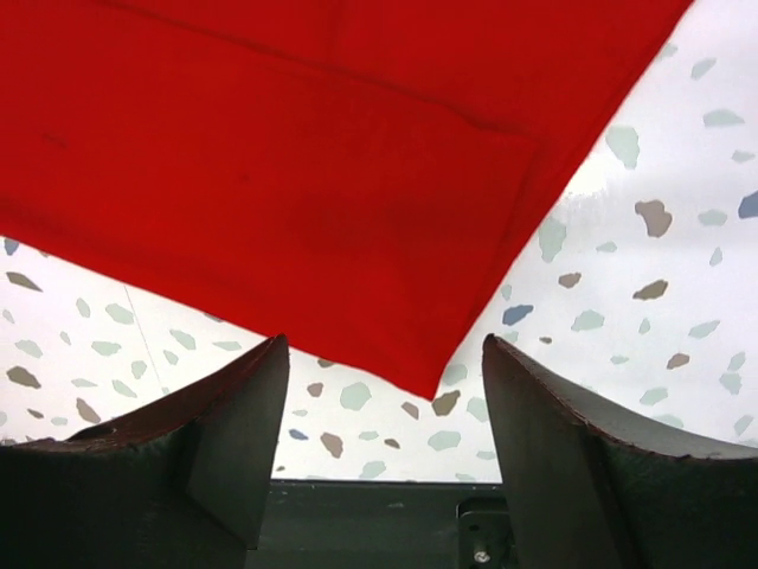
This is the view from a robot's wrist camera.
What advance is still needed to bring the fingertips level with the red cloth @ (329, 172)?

Approx. 8.5 cm.

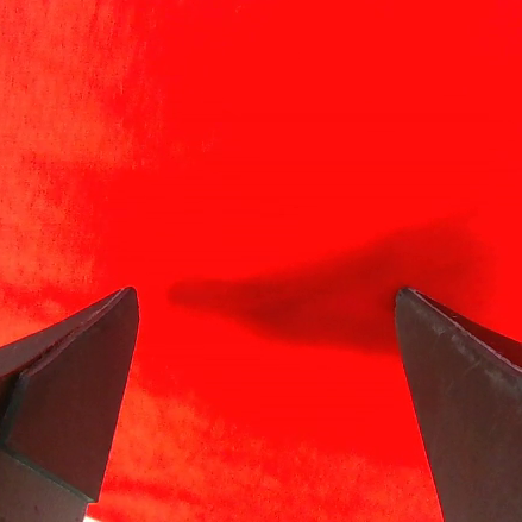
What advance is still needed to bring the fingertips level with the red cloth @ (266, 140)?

Approx. 3.2 cm.

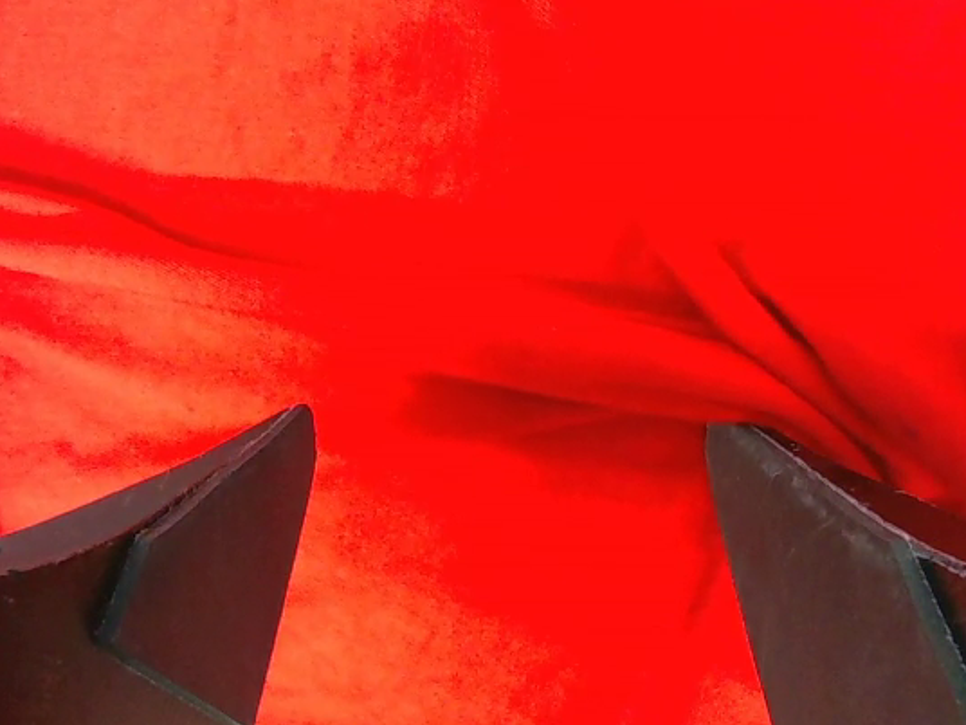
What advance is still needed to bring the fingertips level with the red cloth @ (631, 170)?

Approx. 3.2 cm.

